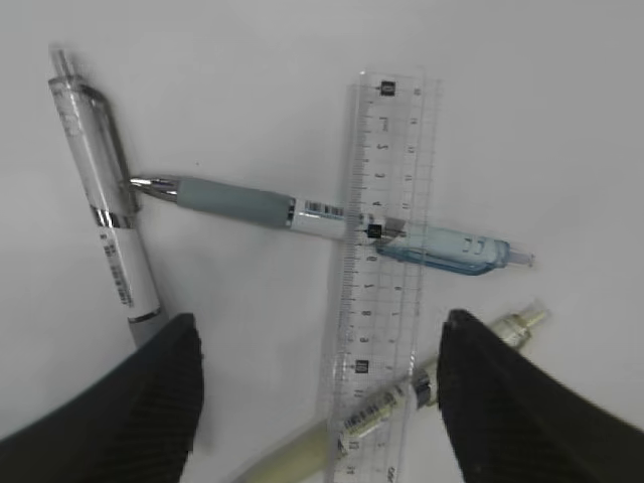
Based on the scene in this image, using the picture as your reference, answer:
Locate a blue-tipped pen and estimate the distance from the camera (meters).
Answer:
(332, 214), 0.177 meters

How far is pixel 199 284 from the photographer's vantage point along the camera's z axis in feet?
0.596

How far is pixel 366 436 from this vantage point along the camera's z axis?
0.184 m

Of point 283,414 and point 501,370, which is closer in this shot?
point 501,370

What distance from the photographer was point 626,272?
7.98 inches

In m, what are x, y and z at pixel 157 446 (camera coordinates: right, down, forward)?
(-0.030, 0.040, 0.088)

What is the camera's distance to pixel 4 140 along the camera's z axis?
0.168 m

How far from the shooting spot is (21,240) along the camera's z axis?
0.565 feet

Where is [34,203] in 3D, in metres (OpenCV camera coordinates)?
(-0.100, -0.006, 0.172)

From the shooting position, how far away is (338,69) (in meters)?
0.179

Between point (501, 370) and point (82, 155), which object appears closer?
point (501, 370)

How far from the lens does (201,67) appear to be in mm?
174

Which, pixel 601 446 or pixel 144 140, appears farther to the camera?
pixel 144 140

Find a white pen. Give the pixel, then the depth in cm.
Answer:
[111,252], 16.7 cm

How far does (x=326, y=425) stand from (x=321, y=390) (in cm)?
1.3

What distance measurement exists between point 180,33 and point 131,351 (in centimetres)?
11.5

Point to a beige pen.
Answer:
[382,408]

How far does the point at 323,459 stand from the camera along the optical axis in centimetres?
18.5

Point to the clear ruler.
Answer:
(387, 272)

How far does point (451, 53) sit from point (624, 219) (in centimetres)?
9.7

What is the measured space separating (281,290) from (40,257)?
0.278 feet
